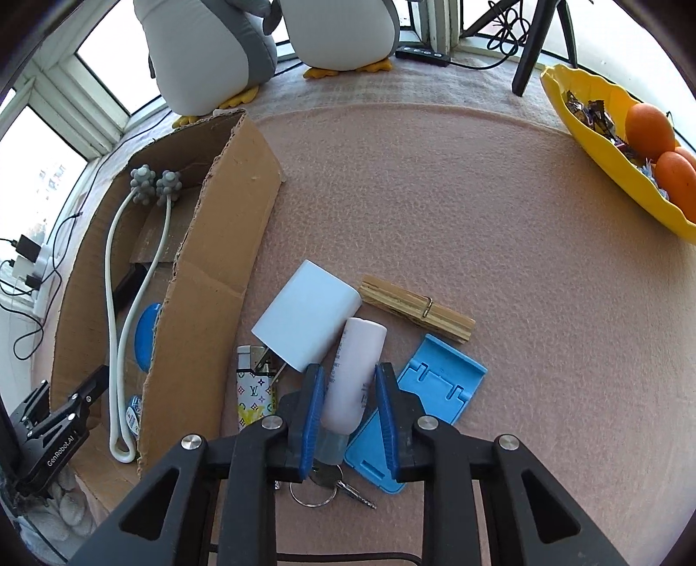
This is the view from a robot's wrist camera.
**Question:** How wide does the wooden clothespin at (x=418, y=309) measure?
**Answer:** 1.4 centimeters

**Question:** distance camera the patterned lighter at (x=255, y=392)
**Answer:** 13.0 centimeters.

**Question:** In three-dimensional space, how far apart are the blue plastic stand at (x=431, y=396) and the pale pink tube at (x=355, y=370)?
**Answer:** Roughly 4.1 centimeters in a straight line.

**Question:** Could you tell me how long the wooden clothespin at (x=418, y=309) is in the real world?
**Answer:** 5.9 centimeters.

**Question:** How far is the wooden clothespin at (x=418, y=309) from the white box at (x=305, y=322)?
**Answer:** That's roughly 5.3 centimeters.

